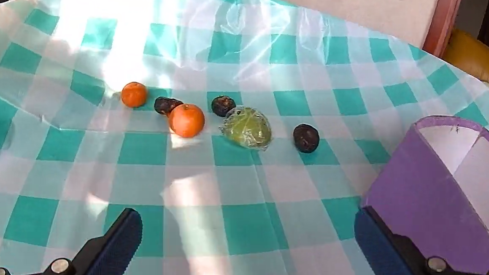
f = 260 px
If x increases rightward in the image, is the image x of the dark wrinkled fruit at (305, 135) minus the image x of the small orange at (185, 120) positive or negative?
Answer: positive
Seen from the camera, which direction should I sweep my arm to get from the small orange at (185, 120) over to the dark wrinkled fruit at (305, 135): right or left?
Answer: right
